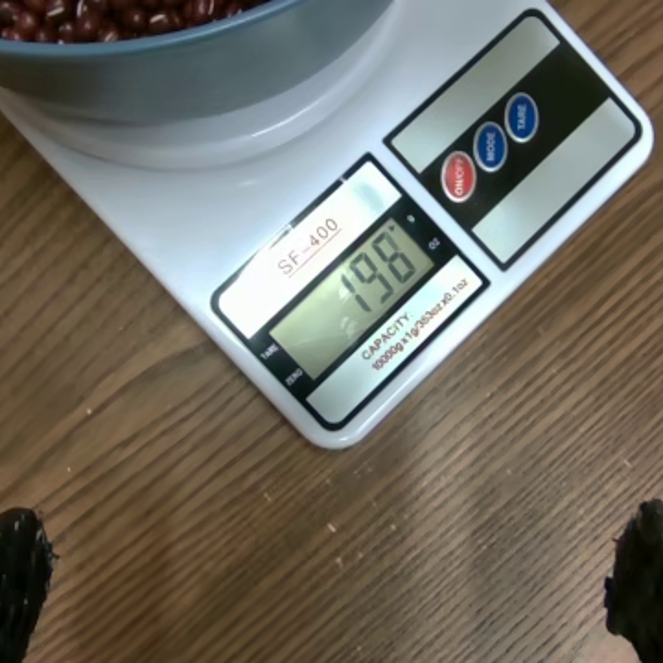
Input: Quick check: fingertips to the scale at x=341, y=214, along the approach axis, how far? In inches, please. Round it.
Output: Approx. 4in.
